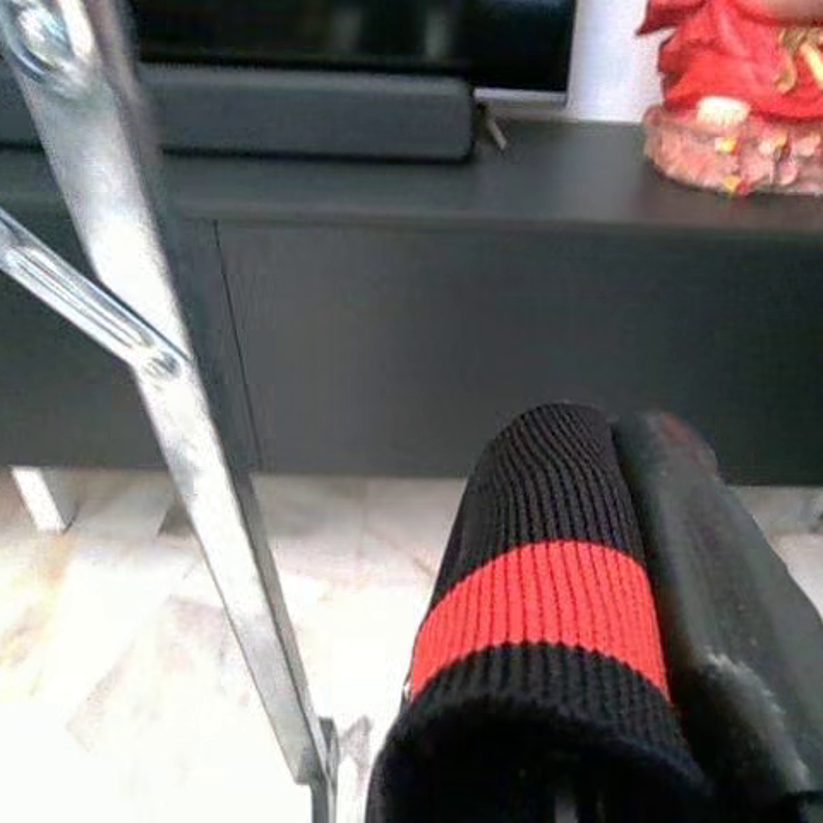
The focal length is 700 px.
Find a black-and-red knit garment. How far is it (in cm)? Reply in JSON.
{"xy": [539, 676], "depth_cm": 6.2}
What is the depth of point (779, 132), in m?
0.750
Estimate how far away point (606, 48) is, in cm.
95.7
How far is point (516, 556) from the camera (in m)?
0.064
